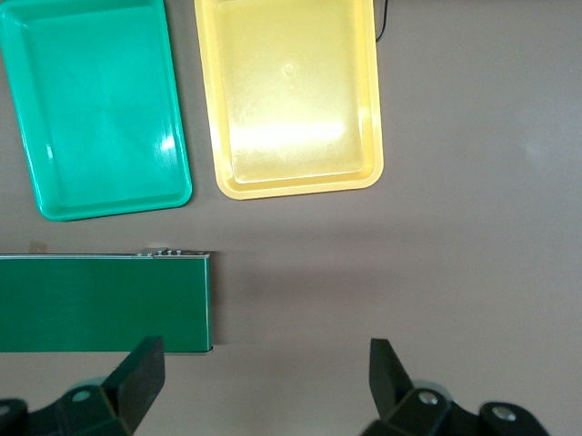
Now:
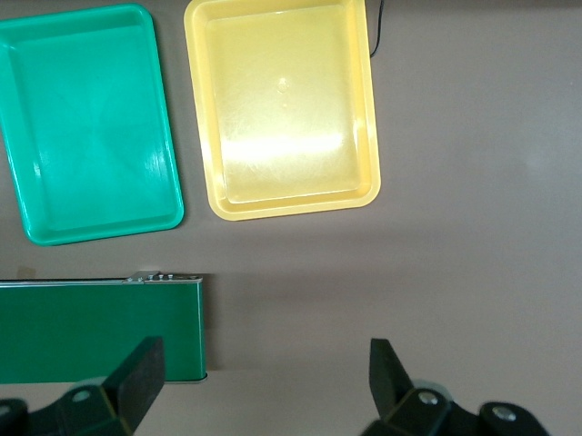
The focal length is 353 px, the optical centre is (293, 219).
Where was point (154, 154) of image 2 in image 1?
[163, 134]
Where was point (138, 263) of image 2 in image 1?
[147, 239]
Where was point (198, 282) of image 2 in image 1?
[205, 257]
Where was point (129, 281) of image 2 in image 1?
[139, 255]
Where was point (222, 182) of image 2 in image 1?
[229, 162]
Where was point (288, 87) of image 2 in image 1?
[295, 70]
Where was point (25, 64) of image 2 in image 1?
[37, 42]
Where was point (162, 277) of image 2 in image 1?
[170, 252]
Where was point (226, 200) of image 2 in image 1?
[233, 179]
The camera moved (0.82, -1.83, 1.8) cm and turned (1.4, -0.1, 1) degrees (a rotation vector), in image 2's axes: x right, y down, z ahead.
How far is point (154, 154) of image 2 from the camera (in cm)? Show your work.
Same point in image 1: (163, 134)
Lens distortion: small
Corrected for the turn = (163, 134) rotated by (-1.4, 0.1, -1) degrees = (163, 145)
Shift in x = 163 - 154 = 9 px, too small to triangulate
Depth ≈ 55.3 cm
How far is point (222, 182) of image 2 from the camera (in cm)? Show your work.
Same point in image 1: (229, 162)
Lens distortion: small
Corrected for the turn = (229, 162) rotated by (-1.4, 0.1, -1) degrees = (229, 172)
Shift in y = 172 - 182 = -10 px
Pixels from centre = 172 - 219 = -47 px
Depth = (focal length * move down - pixels from centre * move ahead) / shift = (353 * (-1.83) - (-47) * 1.8) / (-10) = (-645.99 - (-84.6)) / (-10) = -561.39 / (-10) = 56.1 cm
